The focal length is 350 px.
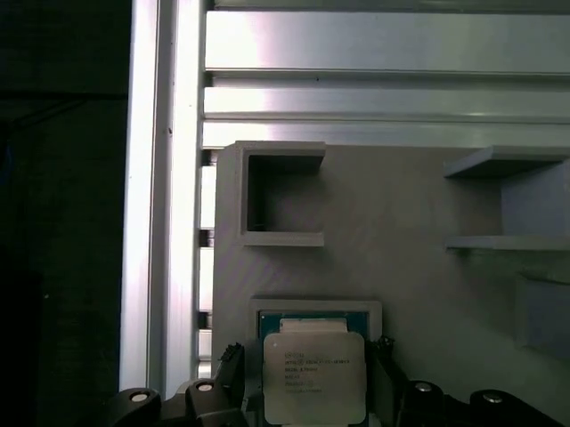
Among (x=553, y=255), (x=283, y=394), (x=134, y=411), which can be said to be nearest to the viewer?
(x=134, y=411)

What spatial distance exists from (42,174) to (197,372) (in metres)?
1.11

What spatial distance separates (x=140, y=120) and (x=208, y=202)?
5.3cm

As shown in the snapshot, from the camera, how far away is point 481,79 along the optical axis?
0.581 ft

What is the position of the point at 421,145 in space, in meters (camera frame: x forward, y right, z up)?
(0.175, 0.069, 0.036)

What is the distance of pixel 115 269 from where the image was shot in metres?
1.01

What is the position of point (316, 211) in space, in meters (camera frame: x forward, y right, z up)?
(0.167, 0.015, 0.003)

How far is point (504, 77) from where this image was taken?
0.580 ft

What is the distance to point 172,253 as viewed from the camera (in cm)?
17.4

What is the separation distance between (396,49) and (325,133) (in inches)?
2.22

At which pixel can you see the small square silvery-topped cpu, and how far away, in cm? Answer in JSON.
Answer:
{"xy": [313, 378], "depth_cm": 14.3}

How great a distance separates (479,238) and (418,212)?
0.04 meters

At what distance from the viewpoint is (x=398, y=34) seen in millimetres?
177

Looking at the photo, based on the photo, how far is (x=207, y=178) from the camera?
17.5 centimetres

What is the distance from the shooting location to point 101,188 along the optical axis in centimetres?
102.6

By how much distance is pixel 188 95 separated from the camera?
0.18m

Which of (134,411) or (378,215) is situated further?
(378,215)
